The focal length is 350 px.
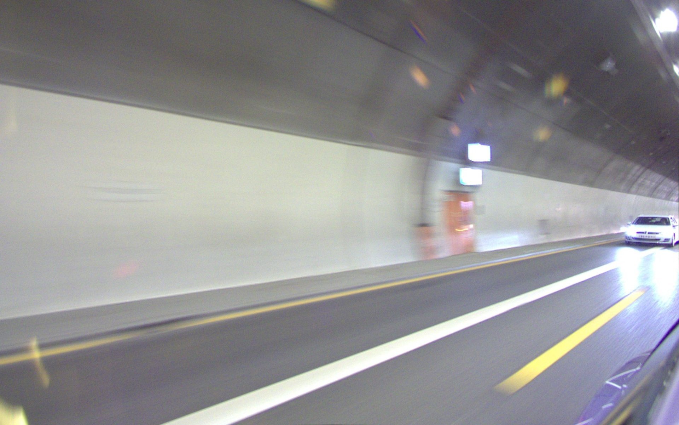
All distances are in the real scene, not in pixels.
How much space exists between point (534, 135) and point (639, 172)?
19534 mm

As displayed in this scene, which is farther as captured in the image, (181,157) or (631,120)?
(631,120)

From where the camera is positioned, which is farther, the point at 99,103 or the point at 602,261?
the point at 602,261

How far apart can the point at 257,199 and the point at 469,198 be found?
8.40 meters

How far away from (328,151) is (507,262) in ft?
20.0

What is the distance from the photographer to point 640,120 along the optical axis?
18.4 m

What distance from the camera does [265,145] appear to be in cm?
719

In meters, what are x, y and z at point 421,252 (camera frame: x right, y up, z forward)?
(2.56, -1.25, 10.42)

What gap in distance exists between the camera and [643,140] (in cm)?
2146

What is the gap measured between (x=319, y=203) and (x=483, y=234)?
7.74 metres

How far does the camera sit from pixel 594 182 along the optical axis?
21.6m

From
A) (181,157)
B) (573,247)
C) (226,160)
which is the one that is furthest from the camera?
(573,247)

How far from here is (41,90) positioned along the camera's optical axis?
15.9 feet

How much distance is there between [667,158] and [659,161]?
123 centimetres

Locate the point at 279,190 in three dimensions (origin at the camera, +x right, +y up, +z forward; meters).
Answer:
(-1.20, 0.38, 7.56)

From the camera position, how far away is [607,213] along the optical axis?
966 inches

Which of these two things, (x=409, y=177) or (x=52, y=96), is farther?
(x=409, y=177)

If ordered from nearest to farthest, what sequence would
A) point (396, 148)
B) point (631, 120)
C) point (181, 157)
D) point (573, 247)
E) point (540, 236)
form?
1. point (181, 157)
2. point (396, 148)
3. point (573, 247)
4. point (540, 236)
5. point (631, 120)

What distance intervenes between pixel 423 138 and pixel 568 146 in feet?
34.2

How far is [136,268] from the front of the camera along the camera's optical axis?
18.7ft

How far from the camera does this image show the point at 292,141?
754cm

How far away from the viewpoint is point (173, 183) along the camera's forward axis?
6.20 meters

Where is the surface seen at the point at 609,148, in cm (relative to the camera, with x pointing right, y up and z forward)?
(1522, 320, 1950)
